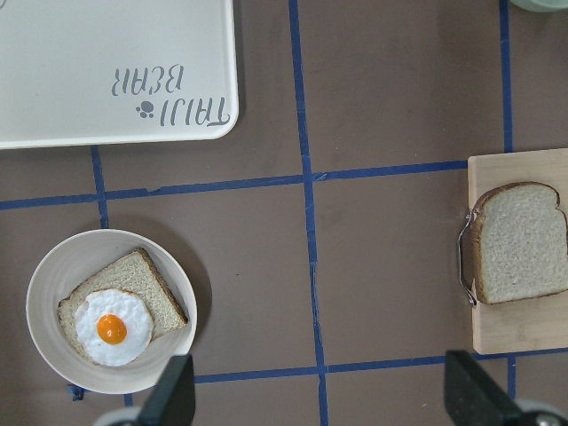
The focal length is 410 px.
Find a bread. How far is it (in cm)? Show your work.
Position in the image: (519, 222)
Edge pixels: (515, 183), (523, 297)
Span in the image = sqrt((523 - 515)**2 + (297 - 183)**2) = 114 px
Actual span ~ 13.2 cm
Depth = focal length * actual span / span in the image = 410 * 13.2 / 114 = 47.5 cm
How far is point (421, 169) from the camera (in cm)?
48.3
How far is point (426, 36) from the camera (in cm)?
46.4
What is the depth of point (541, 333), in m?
0.493
